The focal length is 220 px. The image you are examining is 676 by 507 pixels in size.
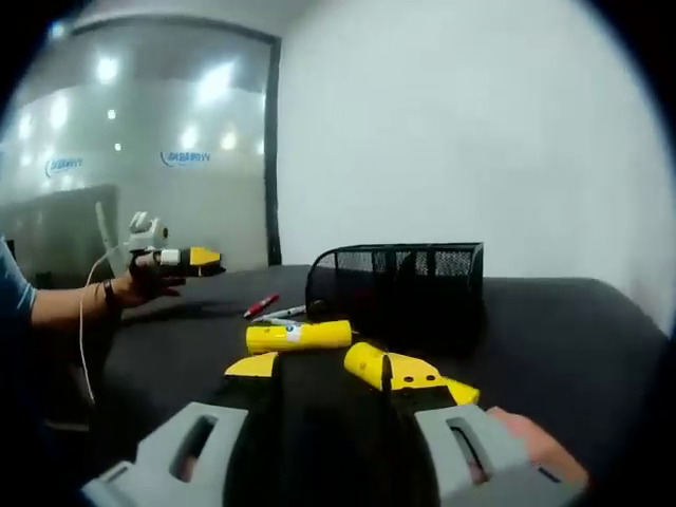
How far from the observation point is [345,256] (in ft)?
1.136

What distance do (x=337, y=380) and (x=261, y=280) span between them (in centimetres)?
54.7

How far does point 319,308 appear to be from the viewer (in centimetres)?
31.8

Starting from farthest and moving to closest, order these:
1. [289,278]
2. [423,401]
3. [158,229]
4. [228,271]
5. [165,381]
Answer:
[228,271], [289,278], [158,229], [165,381], [423,401]

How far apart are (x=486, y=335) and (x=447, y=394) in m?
0.189

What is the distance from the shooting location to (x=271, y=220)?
1035mm

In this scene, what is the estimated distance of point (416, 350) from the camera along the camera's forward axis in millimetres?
201

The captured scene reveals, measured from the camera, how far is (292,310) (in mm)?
338

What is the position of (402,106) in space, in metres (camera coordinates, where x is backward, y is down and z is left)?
(-0.554, -0.443, -0.204)

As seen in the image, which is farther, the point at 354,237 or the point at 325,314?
the point at 354,237

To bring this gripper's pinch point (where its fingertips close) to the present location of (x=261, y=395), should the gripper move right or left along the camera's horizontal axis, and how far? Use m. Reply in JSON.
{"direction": "left", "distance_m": 0.039}

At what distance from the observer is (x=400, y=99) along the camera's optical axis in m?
0.553

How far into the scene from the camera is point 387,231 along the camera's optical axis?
654 millimetres

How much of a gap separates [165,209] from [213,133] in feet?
1.353

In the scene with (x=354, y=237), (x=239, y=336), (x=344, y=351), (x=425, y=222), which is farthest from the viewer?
(x=354, y=237)

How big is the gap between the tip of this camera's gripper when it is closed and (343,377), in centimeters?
6.6

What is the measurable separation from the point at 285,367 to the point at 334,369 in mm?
47

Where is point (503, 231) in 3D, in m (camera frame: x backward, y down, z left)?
(-0.426, -0.048, -0.402)

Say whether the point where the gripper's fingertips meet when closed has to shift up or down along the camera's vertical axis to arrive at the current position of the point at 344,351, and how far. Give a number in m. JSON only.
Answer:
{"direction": "down", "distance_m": 0.048}

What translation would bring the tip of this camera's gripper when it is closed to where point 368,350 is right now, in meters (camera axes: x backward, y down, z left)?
(-0.040, 0.025, -0.015)

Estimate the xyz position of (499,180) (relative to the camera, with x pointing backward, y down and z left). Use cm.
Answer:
(-41.5, -17.4, -39.5)

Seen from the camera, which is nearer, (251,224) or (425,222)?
(425,222)

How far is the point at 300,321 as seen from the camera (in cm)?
31.0

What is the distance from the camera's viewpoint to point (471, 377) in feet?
0.445

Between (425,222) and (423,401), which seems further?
(425,222)

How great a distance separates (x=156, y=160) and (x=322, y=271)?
888 millimetres

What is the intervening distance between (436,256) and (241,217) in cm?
90.3
